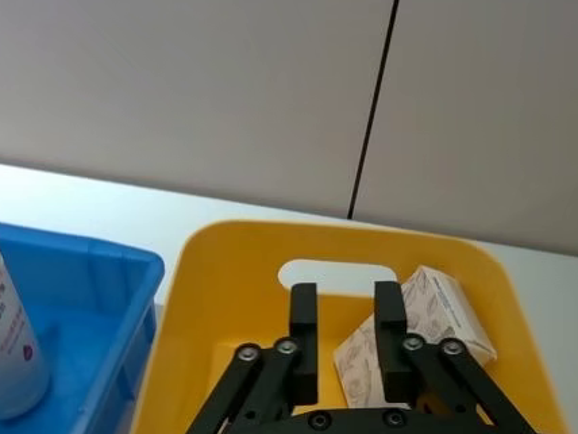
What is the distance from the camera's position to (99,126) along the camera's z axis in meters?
0.499

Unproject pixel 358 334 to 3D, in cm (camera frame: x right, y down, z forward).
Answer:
(4.8, 8.0, 35.8)

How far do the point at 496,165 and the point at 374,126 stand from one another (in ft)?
0.387

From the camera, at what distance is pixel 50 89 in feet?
1.576

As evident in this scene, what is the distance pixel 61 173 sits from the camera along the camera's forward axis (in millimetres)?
543

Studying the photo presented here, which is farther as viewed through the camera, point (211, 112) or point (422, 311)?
point (211, 112)

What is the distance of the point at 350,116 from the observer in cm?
45.7

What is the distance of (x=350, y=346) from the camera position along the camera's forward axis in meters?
0.361

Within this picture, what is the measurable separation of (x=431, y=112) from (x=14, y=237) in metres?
0.329

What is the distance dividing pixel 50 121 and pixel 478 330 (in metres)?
0.414

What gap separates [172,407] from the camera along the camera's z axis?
28.1cm

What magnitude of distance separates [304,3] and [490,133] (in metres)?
0.190

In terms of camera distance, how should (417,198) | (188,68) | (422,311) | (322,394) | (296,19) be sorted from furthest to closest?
(417,198), (188,68), (296,19), (322,394), (422,311)

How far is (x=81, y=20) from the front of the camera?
43.3 centimetres

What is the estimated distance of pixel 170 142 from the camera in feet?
1.643

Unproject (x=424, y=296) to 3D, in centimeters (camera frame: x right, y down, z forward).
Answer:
(8.4, 4.9, 32.1)

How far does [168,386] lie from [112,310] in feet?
0.472

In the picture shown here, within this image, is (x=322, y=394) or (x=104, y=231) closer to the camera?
(x=322, y=394)

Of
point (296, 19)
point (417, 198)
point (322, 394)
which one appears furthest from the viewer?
point (417, 198)

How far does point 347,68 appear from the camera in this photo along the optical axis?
1.406 ft

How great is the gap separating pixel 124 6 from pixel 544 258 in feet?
1.460

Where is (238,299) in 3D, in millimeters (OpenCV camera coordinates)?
(-34, 56, 363)

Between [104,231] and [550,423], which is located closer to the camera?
[550,423]
